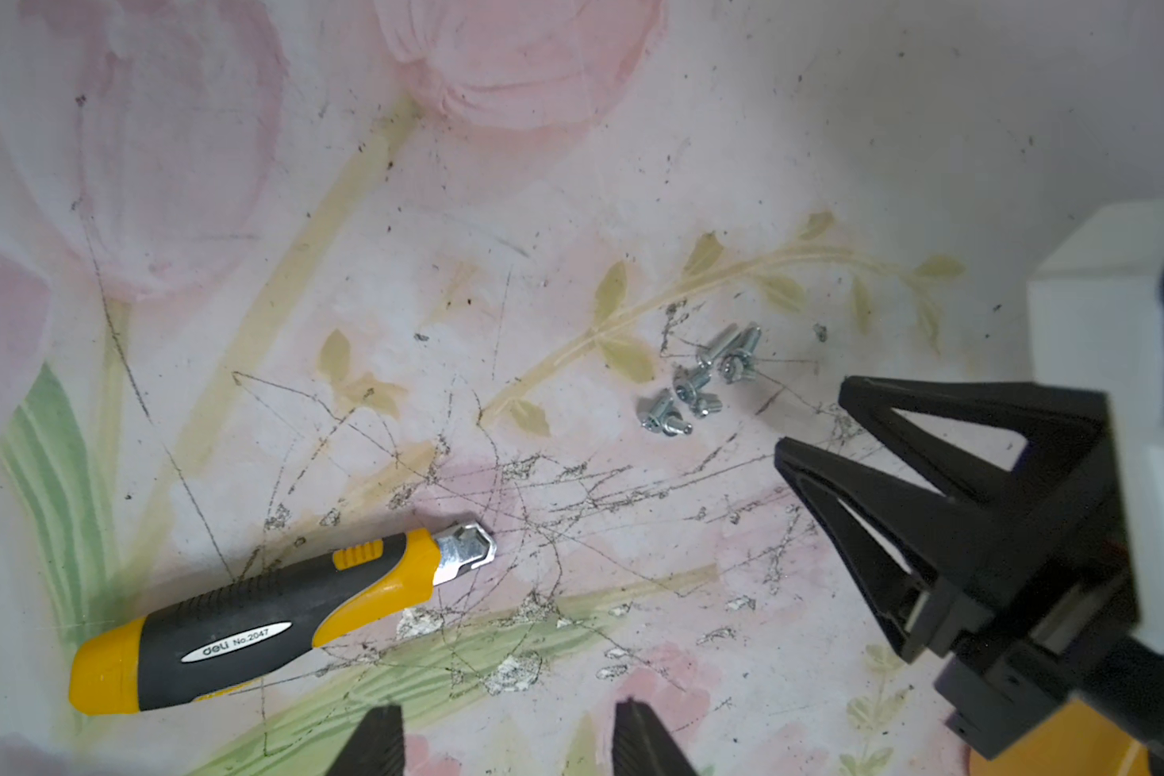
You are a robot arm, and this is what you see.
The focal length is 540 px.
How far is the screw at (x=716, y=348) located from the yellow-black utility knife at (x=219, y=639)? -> 9.0 in
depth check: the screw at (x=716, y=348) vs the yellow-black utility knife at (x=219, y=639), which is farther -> the screw
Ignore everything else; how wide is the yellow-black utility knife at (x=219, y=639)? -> 1.3 in
